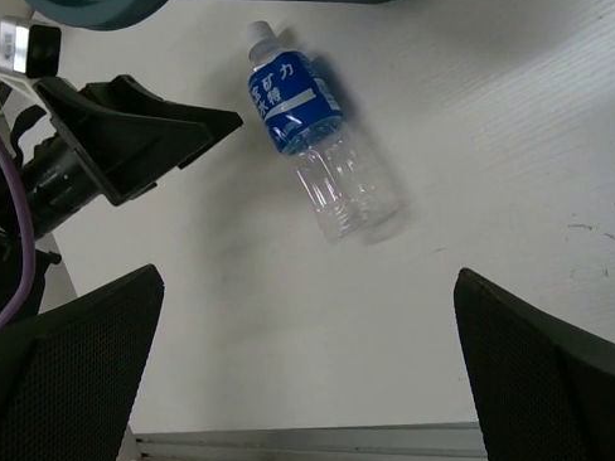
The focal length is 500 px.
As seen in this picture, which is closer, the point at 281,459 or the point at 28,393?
the point at 28,393

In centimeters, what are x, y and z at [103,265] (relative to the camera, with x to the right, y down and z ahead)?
(-33.9, 5.8, 83.7)

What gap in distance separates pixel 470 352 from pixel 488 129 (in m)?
0.272

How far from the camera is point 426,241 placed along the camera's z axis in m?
0.422

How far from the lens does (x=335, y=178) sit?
469 millimetres

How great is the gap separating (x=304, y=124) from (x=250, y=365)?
0.354 meters

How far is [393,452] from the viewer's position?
0.517 m

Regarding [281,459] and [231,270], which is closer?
[231,270]

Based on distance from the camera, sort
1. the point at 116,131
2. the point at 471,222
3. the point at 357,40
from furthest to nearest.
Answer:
the point at 357,40 → the point at 471,222 → the point at 116,131

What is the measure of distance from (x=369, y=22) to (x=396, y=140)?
0.330 ft

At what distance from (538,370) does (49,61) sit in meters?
0.430

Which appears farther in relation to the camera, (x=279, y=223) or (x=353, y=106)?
(x=279, y=223)

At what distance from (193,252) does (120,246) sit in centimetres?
19.2

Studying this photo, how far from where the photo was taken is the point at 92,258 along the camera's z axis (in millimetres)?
860

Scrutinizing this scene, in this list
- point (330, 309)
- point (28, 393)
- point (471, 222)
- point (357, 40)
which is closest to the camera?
point (28, 393)

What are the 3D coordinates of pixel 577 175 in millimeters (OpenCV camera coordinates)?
(187, -38, 330)

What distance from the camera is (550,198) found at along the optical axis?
1.134 ft

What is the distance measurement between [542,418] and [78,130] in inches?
14.03

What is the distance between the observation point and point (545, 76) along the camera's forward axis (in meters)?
0.328

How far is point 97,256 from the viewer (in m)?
0.843

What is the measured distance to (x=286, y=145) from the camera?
42.7 centimetres

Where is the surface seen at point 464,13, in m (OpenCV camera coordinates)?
(0.115, -0.159, 0.352)

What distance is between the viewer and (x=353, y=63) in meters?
0.425
